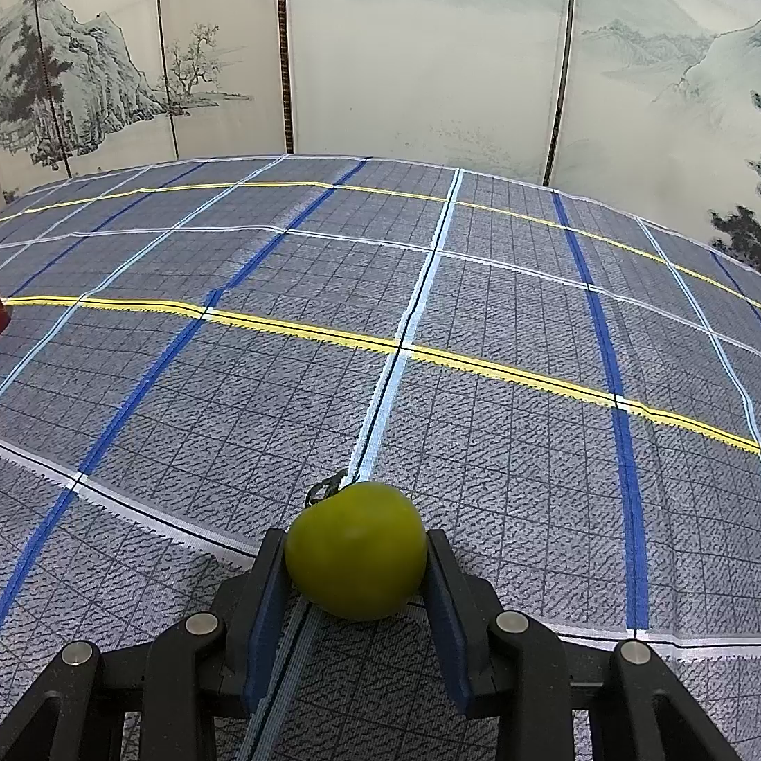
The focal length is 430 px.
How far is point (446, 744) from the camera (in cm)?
9.1
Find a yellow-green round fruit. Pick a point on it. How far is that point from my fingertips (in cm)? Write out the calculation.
Where the fingertips would meet: at (354, 550), depth ≈ 12.9 cm
Yellow-green round fruit: at (356, 549), depth ≈ 9.8 cm
Ahead = object depth - fingertip depth = 9.8 - 12.9 = -3.1 cm
Right of the fingertips ≈ 0.0 cm
Down from the fingertips ≈ -0.9 cm
Straight-line distance = √(ahead² + right² + down²) = √((-3.1)² + 0.0² + (-0.9)²) = 3.2 cm
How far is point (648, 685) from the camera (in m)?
0.05
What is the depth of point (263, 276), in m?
0.23
